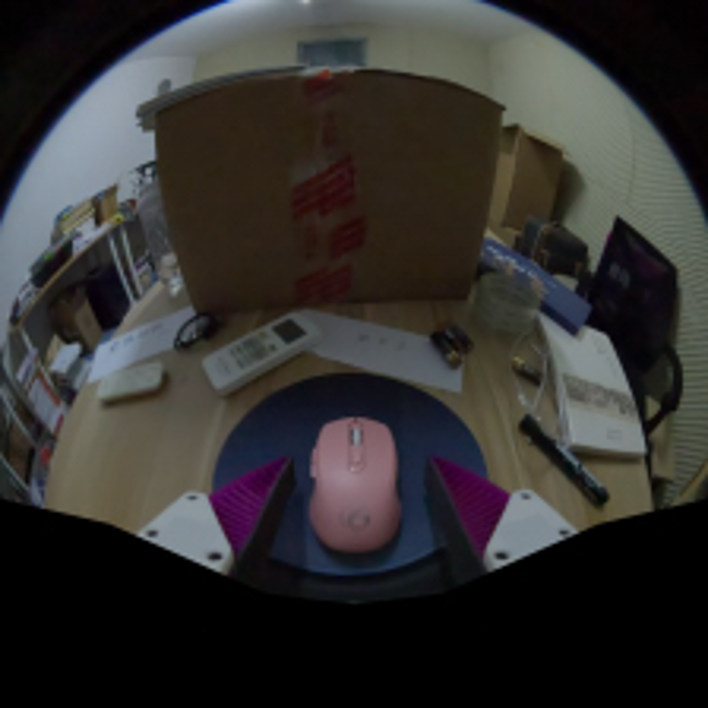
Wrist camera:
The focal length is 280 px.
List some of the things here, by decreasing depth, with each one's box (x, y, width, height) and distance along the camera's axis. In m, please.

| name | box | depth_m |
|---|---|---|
| cardboard box | [490, 123, 73, 108] | 1.261 |
| white paper sheet | [88, 307, 105, 75] | 0.325 |
| white paper sheet | [307, 310, 154, 82] | 0.318 |
| clear plastic container | [474, 272, 66, 63] | 0.316 |
| clear plastic container | [136, 177, 47, 120] | 0.300 |
| white remote control | [202, 313, 120, 82] | 0.272 |
| white remote control | [98, 360, 66, 41] | 0.258 |
| cardboard box | [139, 70, 364, 243] | 0.255 |
| dark blue round mat | [215, 373, 272, 202] | 0.239 |
| pink computer mouse | [310, 417, 91, 136] | 0.156 |

